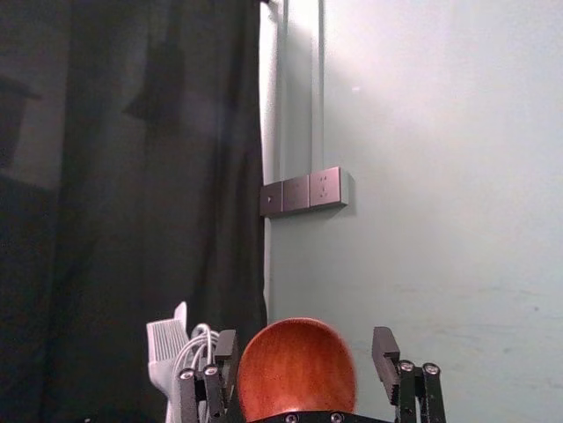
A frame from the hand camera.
Question: Can you tell how far the surface at (467, 83) is from the camera in cm? Answer in a sentence.
Answer: From where the picture was taken, the surface at (467, 83) is about 68.3 centimetres away.

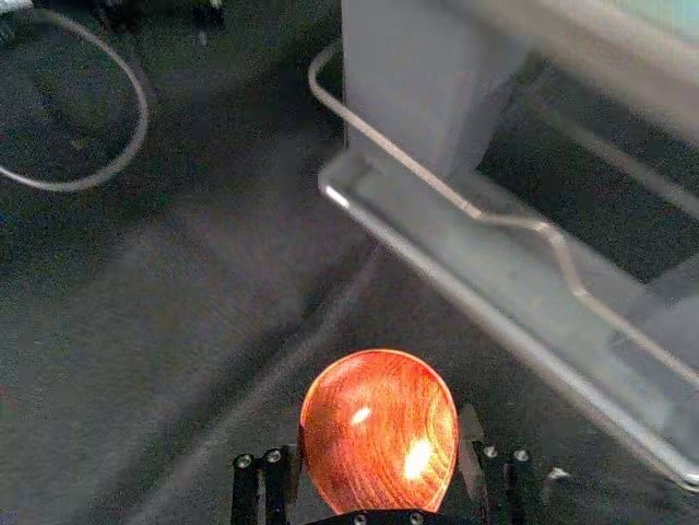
Question: Can you tell how far the surface at (299, 33) is from the camera in cm? Answer in a sentence.
Answer: From where the picture was taken, the surface at (299, 33) is about 33.6 centimetres away.

